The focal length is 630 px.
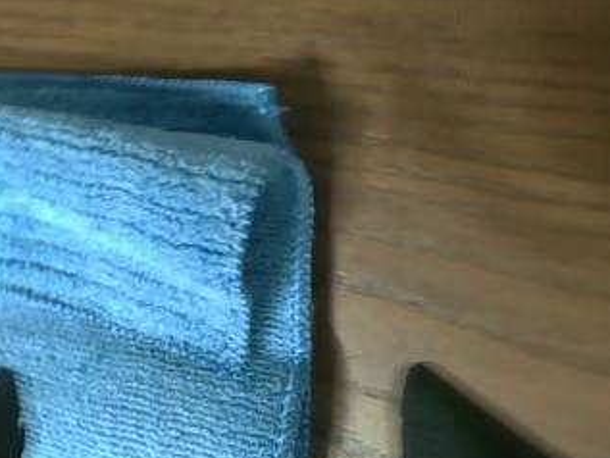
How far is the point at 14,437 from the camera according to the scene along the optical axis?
0.293ft

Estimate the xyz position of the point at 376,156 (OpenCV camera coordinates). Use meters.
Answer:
(0.017, -0.018, 0.162)

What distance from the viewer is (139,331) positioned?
0.585 ft

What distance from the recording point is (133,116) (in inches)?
6.92

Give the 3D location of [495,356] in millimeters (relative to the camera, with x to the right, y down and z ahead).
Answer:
(44, 30, 158)

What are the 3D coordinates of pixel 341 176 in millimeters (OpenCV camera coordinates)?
(9, -14, 165)

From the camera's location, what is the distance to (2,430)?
0.274 ft

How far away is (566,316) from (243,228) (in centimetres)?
7.5

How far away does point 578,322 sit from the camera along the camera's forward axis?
0.500 ft

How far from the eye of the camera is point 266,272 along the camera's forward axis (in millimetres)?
159

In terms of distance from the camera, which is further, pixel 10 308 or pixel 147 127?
pixel 10 308

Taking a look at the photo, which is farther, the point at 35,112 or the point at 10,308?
the point at 10,308

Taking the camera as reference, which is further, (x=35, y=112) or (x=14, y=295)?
(x=14, y=295)

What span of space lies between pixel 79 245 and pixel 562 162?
4.88 inches

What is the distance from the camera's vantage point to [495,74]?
0.499 feet

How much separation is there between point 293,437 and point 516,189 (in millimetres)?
82

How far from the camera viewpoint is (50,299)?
0.183 meters

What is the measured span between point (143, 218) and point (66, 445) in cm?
7.9

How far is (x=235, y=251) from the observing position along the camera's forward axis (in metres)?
0.147

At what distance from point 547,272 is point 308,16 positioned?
0.279 ft

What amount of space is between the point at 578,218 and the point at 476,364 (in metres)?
0.041
